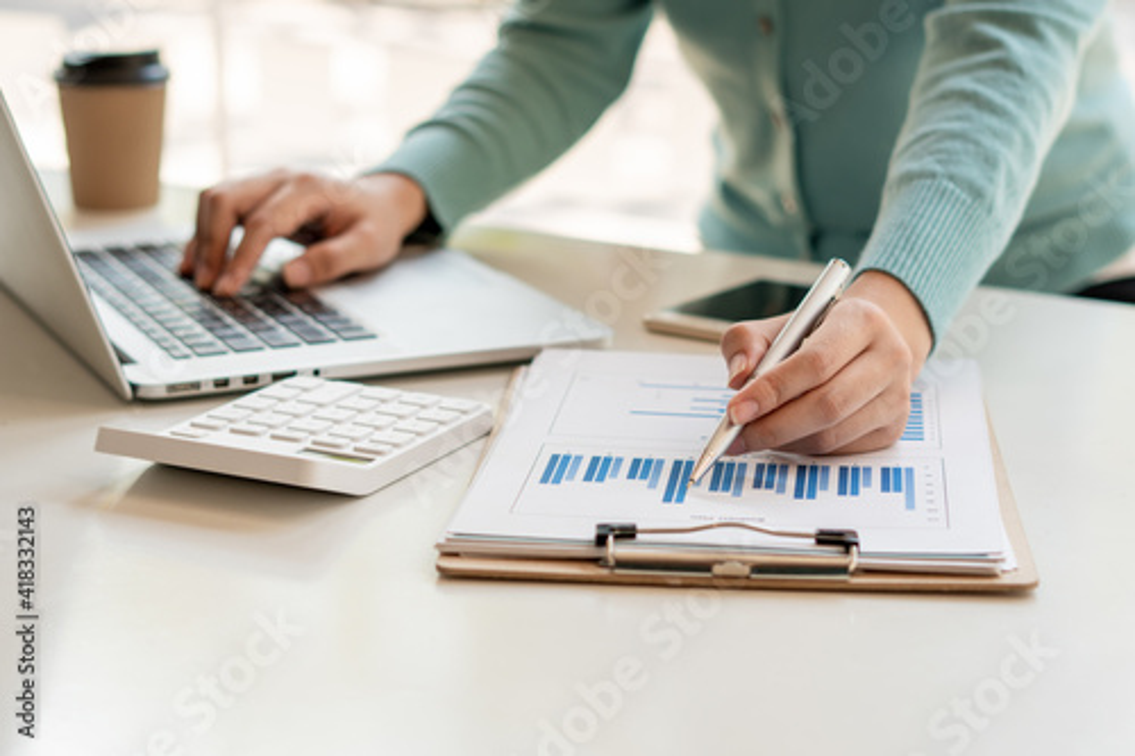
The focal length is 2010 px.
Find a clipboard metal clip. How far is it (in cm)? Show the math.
Location: (729, 559)
Endpoints: (595, 543), (856, 559)
Apparent size = sqrt((856 - 595)**2 + (559 - 543)**2) = 261 px
Physical size ~ 10.0 cm
Distance from the camera = focal length * physical size / apparent size = 2010 * 10.0 / 261 = 77.0 cm
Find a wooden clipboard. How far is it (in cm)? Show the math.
Location: (757, 584)
Endpoints: (439, 557), (1033, 566)
Apparent size = sqrt((1033 - 439)**2 + (566 - 557)**2) = 594 px
Physical size ~ 22.8 cm
Distance from the camera = focal length * physical size / apparent size = 2010 * 22.8 / 594 = 77.2 cm
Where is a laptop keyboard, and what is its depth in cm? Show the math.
Location: (205, 312)
Endpoints: (82, 273), (375, 337)
Apparent size = sqrt((375 - 82)**2 + (337 - 273)**2) = 300 px
Physical size ~ 15.6 cm
Distance from the camera = focal length * physical size / apparent size = 2010 * 15.6 / 300 = 104.5 cm
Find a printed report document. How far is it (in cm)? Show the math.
Location: (661, 437)
Endpoints: (484, 459), (993, 486)
Apparent size = sqrt((993 - 484)**2 + (486 - 459)**2) = 510 px
Physical size ~ 21.3 cm
Distance from the camera = focal length * physical size / apparent size = 2010 * 21.3 / 510 = 83.9 cm
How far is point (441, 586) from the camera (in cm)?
76.9
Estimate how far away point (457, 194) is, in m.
1.244
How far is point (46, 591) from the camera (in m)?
0.758
